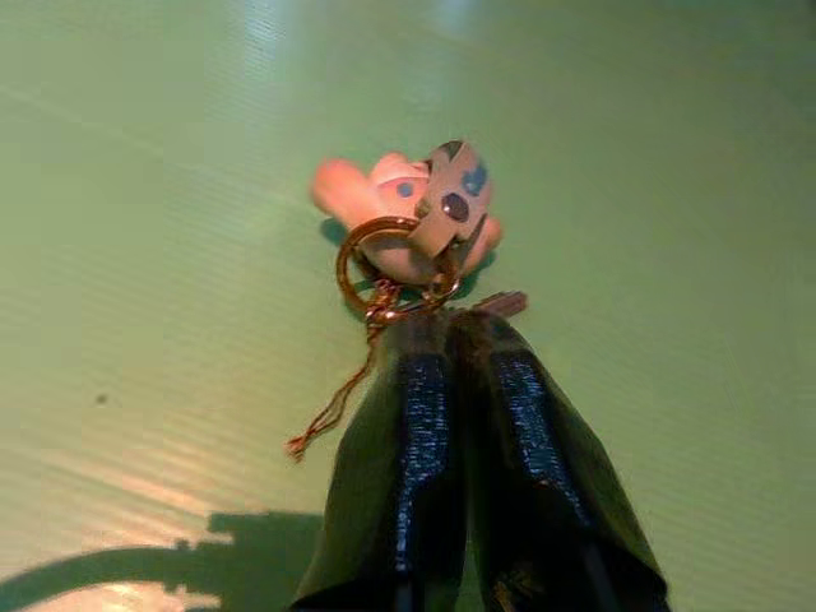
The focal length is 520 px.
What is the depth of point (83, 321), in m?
0.112
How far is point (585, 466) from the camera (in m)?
0.063
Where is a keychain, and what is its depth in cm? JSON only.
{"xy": [421, 226], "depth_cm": 11.6}
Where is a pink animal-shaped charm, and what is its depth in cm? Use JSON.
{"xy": [443, 191], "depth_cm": 11.9}
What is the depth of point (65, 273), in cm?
11.7
